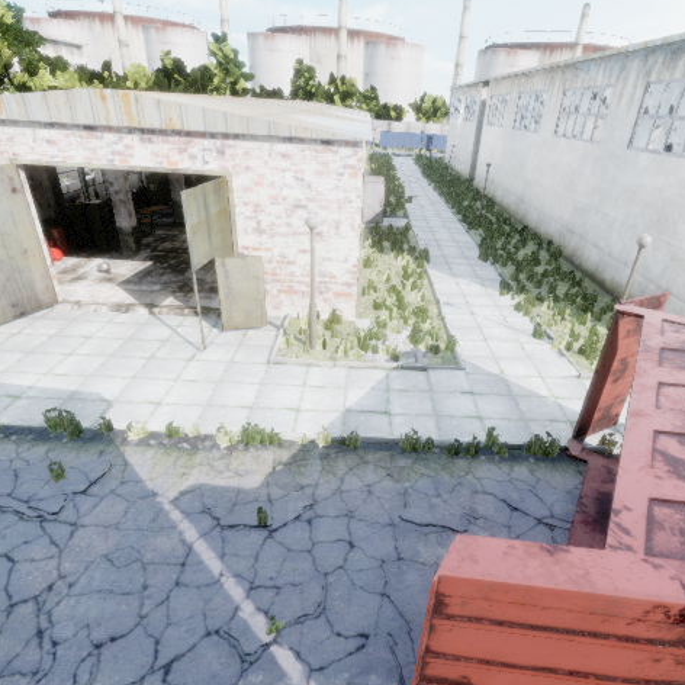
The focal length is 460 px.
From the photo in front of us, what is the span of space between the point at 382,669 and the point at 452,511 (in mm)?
2906

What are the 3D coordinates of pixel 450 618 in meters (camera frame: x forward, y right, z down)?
(3.11, 0.77, 1.98)

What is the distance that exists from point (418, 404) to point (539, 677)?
7230 mm

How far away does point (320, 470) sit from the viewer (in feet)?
27.4

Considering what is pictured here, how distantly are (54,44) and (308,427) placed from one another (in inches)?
2505

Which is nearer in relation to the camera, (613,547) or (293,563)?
(613,547)

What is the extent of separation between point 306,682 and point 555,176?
2513 cm

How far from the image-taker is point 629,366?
8844mm

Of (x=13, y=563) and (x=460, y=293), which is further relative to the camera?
(x=460, y=293)

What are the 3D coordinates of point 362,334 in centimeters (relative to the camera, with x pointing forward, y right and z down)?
(1291, 57, -17)

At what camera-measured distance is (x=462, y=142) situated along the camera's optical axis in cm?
4856

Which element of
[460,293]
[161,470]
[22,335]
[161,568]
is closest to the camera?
[161,568]

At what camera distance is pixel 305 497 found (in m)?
7.75

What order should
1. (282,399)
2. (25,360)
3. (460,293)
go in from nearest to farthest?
(282,399), (25,360), (460,293)

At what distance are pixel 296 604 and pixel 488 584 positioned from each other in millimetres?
3923

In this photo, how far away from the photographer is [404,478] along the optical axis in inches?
322

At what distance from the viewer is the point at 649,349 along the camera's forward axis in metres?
6.10

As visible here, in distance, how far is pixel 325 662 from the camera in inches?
208

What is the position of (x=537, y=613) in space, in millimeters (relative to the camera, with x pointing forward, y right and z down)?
(2990, 1355, 1880)

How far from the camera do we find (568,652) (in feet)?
10.3

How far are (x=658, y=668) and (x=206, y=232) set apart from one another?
38.3ft

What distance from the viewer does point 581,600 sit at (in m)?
2.83
